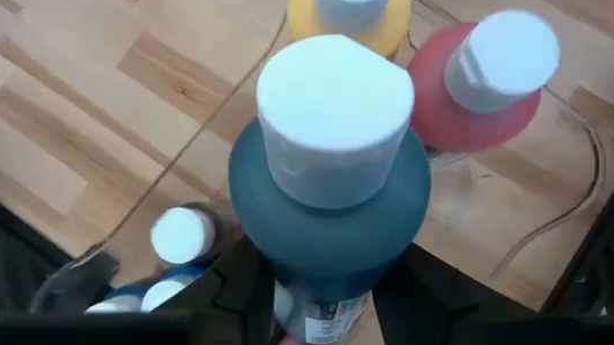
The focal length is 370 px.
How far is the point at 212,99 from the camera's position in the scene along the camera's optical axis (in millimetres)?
288

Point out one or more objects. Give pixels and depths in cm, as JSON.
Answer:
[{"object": "blue squeeze bottle", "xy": [334, 197], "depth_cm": 6.9}]

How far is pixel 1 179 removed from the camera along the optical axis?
0.941 feet

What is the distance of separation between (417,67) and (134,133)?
0.228 metres

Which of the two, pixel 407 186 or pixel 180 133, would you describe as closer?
pixel 407 186

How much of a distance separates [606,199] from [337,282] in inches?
11.16

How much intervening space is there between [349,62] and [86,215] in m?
0.288

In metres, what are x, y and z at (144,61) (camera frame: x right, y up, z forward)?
(-0.131, 0.090, 0.293)

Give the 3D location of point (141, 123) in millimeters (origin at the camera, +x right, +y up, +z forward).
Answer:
(-132, 39, 288)

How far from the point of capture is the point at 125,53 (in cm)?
29.4

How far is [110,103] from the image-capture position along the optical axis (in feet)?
0.952

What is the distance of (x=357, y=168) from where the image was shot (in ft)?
0.205

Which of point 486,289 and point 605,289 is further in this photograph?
point 605,289

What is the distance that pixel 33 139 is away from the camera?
0.289m

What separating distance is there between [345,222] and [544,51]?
90mm

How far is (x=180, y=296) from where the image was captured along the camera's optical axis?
64 mm

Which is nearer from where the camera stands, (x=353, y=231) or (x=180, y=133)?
(x=353, y=231)

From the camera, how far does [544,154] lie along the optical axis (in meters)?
0.277
